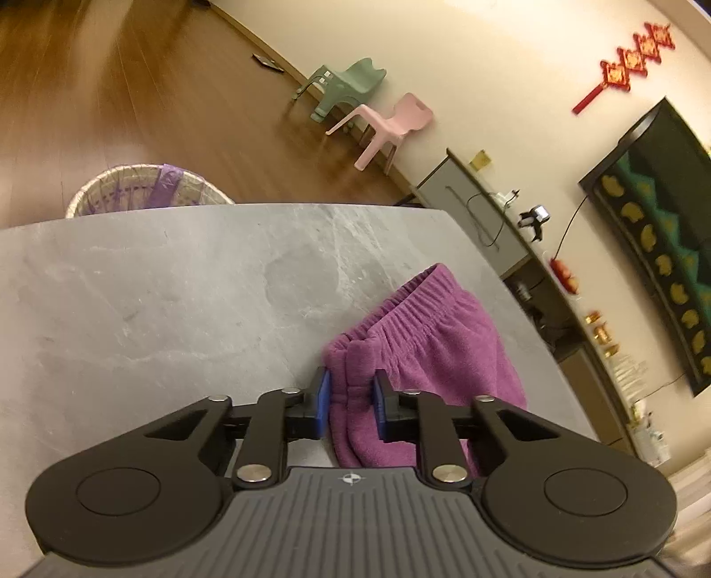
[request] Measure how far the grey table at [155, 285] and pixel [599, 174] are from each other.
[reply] 75.6 inches
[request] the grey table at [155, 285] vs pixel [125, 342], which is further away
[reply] the grey table at [155, 285]
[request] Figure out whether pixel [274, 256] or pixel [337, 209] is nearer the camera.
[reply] pixel [274, 256]
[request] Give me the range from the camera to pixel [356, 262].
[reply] 12.7 inches
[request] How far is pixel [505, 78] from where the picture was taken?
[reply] 59.8 inches
